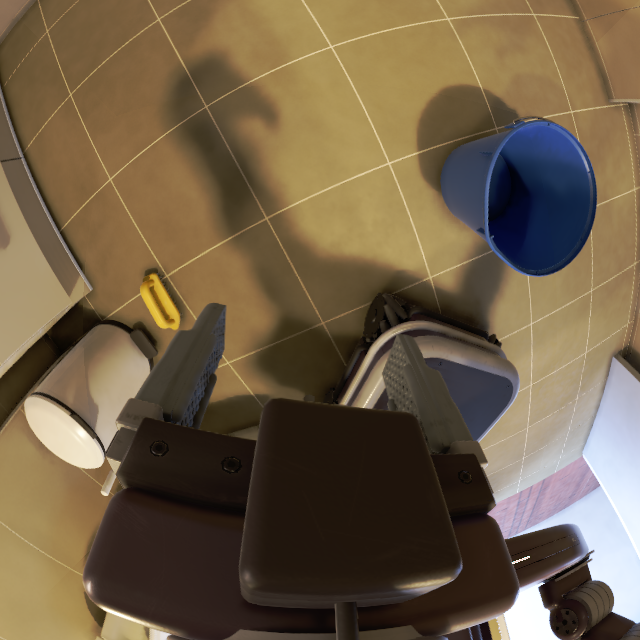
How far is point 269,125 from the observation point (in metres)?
0.542

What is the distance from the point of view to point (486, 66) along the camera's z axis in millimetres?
456

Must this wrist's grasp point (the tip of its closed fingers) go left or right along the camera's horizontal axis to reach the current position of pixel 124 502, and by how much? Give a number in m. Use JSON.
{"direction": "left", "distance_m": 0.034}

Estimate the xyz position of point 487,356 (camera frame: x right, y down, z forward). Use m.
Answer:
(0.353, 0.077, 0.567)

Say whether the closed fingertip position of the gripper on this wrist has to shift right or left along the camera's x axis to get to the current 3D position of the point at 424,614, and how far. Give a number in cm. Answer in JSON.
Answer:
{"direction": "right", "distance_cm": 2.5}

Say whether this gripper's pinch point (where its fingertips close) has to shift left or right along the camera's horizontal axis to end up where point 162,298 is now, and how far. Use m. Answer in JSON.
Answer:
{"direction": "left", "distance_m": 0.392}

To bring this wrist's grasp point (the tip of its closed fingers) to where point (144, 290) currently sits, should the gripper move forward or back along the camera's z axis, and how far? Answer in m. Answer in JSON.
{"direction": "forward", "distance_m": 0.473}

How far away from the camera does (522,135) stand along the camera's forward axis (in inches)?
16.26

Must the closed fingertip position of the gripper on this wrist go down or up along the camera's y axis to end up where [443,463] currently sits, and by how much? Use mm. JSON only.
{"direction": "down", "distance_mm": 28}

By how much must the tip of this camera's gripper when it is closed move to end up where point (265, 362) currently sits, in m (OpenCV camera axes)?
(-0.148, 0.108, 0.677)

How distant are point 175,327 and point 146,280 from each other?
146 mm

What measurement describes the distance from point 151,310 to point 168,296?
0.197 ft

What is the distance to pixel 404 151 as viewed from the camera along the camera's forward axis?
1.887ft

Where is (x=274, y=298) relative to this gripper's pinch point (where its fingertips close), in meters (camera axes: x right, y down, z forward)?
(-0.107, -0.065, 0.583)

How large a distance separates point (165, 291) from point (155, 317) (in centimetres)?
7.1

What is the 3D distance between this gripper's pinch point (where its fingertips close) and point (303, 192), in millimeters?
545

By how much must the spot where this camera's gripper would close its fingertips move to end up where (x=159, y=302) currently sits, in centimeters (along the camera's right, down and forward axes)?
(-40.4, -5.6, 53.8)

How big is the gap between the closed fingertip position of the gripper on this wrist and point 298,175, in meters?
0.549

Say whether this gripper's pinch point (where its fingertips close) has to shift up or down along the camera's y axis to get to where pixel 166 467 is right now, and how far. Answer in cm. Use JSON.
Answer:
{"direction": "down", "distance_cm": 2.1}

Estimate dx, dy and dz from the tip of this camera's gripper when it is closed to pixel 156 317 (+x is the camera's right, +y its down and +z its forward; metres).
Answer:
(-0.393, -0.018, 0.505)
